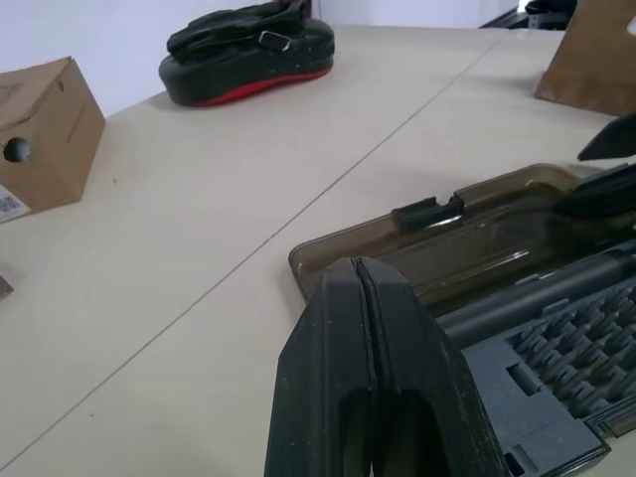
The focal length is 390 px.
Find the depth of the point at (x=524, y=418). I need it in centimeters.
Looks like 15.2 cm.
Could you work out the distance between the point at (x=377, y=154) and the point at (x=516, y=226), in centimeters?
Roughly 14.6 cm in a straight line.
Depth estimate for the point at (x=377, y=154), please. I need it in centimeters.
I'd say 35.5 cm.
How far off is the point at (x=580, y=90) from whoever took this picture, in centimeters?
37.6 cm from the camera.
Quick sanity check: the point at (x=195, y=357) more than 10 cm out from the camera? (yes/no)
Yes.
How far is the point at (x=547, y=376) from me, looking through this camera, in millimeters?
About 164 mm.
